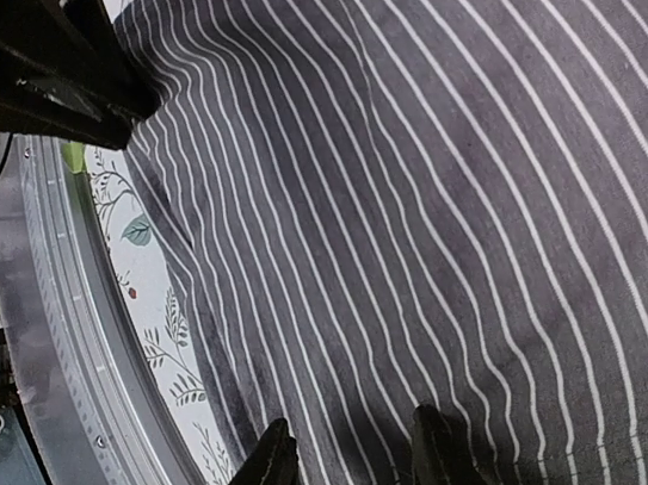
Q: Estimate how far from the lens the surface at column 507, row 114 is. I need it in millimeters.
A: 78 mm.
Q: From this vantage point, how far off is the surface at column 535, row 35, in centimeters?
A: 7.1 cm.
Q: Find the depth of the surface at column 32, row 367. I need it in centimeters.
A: 39.6 cm.
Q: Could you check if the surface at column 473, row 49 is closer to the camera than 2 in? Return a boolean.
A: False
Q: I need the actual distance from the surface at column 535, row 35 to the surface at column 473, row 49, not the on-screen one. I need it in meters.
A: 0.015 m.
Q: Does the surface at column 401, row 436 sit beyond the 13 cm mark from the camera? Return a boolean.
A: False
